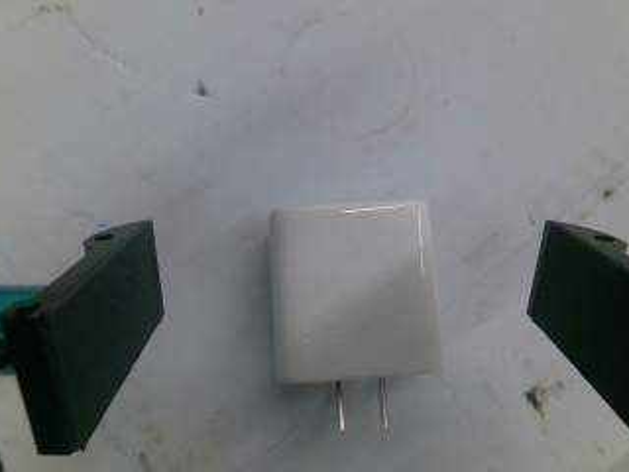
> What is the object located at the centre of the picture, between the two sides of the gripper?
A white power adapter.
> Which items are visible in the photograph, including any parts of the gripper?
A white plug adapter, two black gripper fingers and part of a teal object.
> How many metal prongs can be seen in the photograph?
Two.
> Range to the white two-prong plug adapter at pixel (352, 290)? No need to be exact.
roughly 5 inches
